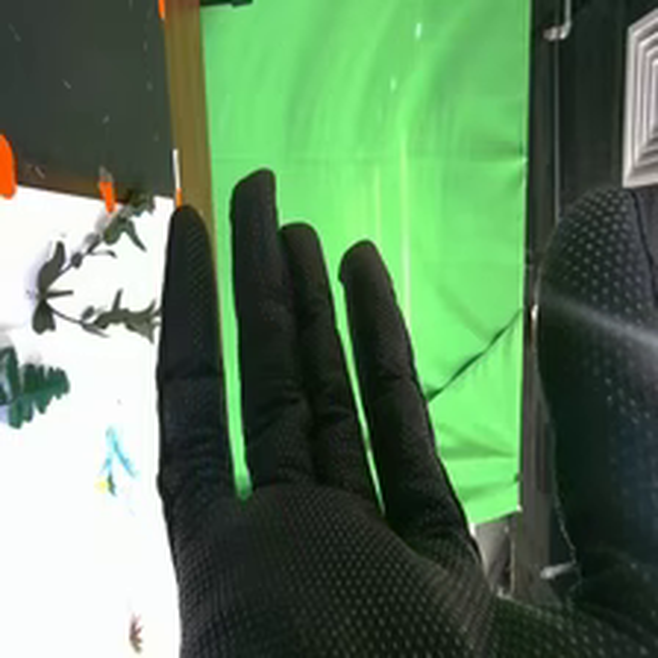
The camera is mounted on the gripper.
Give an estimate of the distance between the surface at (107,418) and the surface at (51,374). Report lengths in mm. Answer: approx. 46 millimetres
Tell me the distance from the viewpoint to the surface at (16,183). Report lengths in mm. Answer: approx. 167 millimetres
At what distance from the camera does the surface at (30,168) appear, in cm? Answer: approx. 17.5 centimetres
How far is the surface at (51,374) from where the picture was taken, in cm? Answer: approx. 18.5 centimetres
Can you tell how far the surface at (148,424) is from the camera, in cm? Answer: approx. 26.9 centimetres
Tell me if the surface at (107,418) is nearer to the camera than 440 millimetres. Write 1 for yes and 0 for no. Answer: 1
